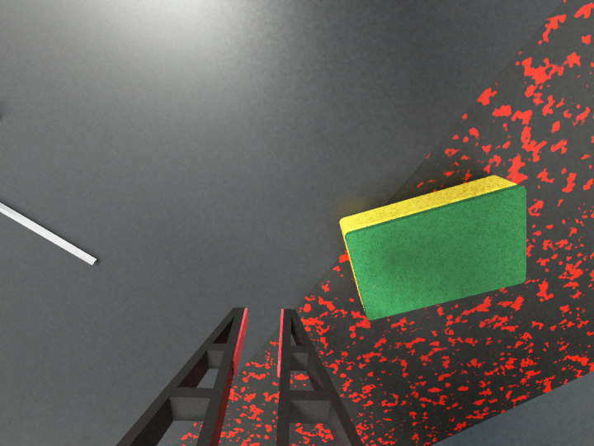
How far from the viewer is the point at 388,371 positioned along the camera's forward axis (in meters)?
0.276

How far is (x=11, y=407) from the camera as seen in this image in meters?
0.285

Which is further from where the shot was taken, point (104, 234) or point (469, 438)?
point (469, 438)

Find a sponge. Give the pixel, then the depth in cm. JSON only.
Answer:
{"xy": [438, 246], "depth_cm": 18.9}

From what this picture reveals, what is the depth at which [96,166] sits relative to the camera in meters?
0.195

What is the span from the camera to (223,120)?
0.607ft

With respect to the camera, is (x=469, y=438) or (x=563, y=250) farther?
(x=469, y=438)

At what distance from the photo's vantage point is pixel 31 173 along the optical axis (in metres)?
0.196

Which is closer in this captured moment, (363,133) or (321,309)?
(363,133)

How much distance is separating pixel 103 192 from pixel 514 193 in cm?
26.0

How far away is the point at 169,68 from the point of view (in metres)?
0.173

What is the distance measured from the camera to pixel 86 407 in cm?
28.7

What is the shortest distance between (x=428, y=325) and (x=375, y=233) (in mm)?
124

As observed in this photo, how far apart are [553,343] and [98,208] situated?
388 mm

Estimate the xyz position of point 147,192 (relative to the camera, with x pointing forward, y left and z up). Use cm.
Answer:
(20.3, 10.2, 2.0)

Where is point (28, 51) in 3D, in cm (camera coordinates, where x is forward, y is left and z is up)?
(16.9, 15.2, 9.7)

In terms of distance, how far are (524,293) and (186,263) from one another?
27.1cm

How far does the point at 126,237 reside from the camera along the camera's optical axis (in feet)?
0.707
